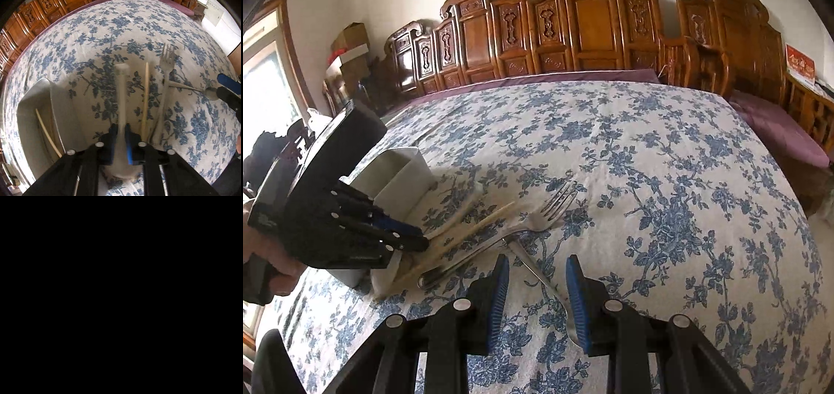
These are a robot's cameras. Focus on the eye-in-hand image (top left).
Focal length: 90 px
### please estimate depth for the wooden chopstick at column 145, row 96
14 centimeters

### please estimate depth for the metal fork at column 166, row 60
15 centimeters

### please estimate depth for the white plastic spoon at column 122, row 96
14 centimeters

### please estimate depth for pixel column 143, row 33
18 centimeters

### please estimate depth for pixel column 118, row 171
11 centimeters

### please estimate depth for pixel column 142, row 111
13 centimeters

